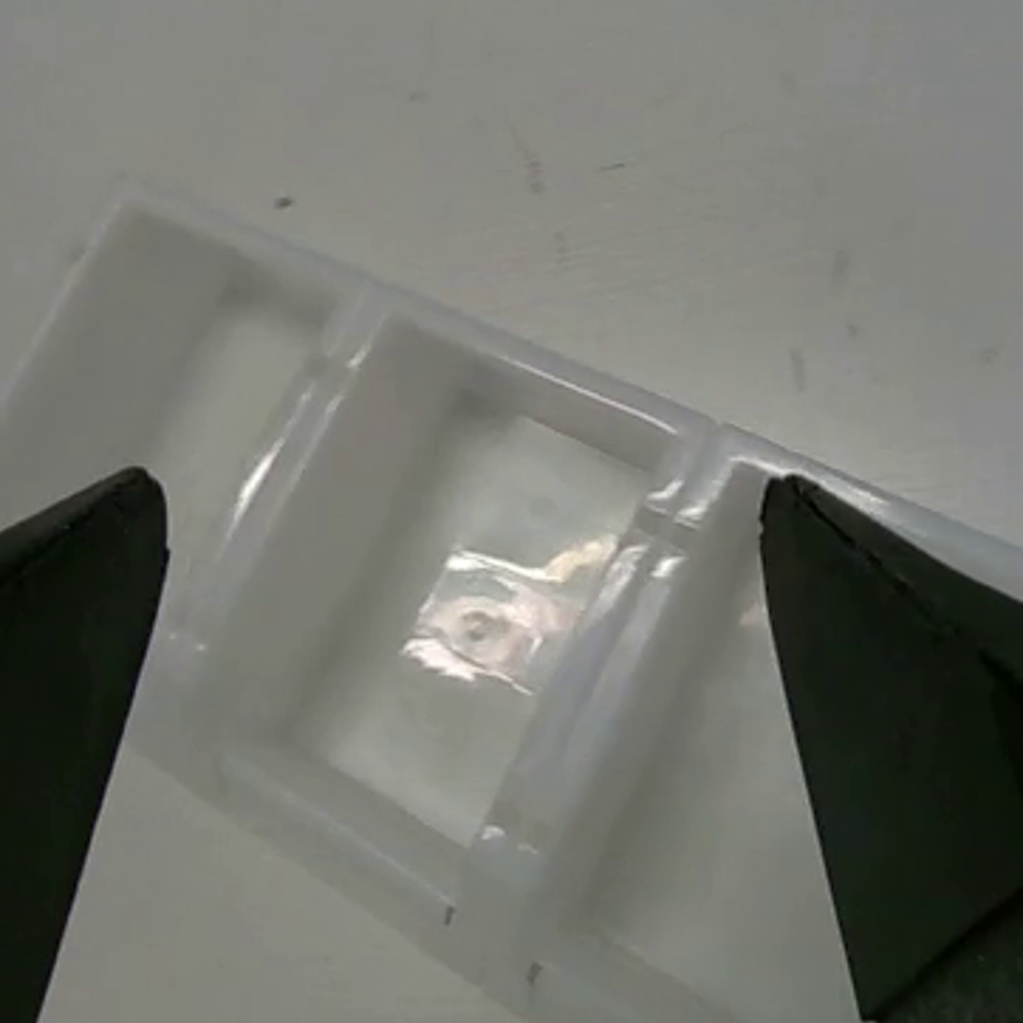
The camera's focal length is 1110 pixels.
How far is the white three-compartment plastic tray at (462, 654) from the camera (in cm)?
36.3
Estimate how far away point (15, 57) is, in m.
0.554
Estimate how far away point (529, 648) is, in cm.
39.1
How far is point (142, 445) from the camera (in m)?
0.461
